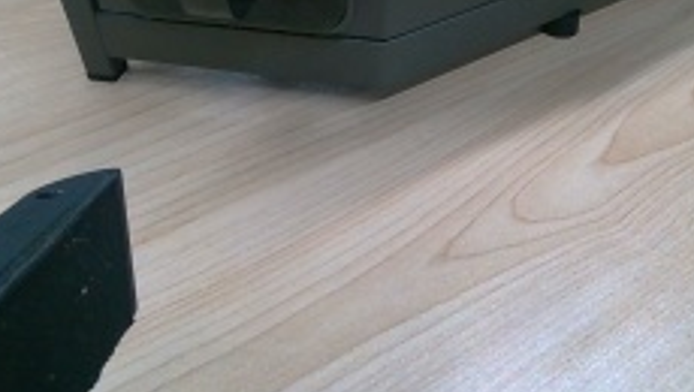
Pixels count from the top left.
Operator: Which is closest to the camera between the surface at <194, 221> and the surface at <104, 324>?
Robot: The surface at <104, 324>
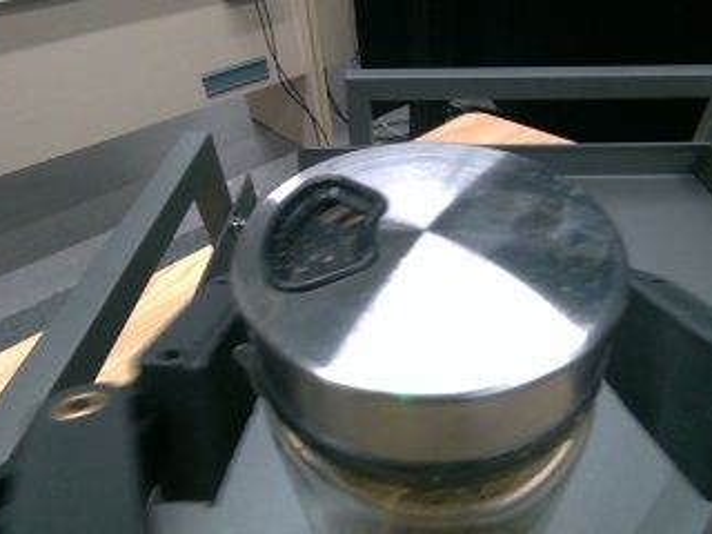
Operator: Which is closest to the camera between the surface at <70, 94> and the surface at <475, 54>?
Robot: The surface at <70, 94>
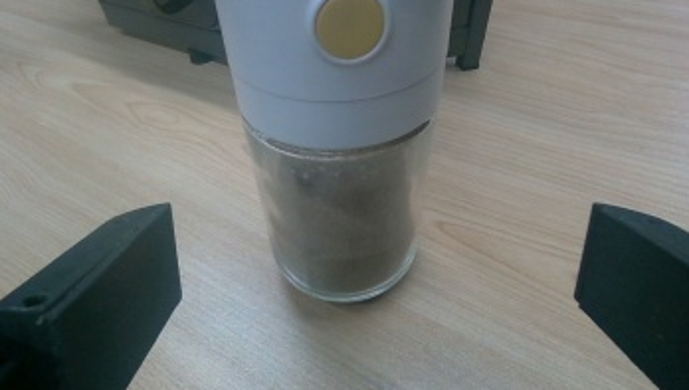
Operator: Which is closest to the camera between the surface at <286, 159> and the surface at <448, 66>?
Robot: The surface at <286, 159>
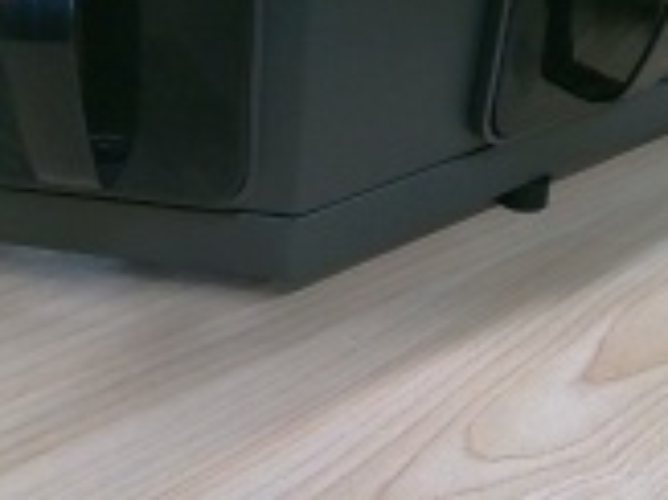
Operator: Which is closest to the camera between the surface at <104, 428> and the surface at <592, 276>?
Robot: The surface at <104, 428>
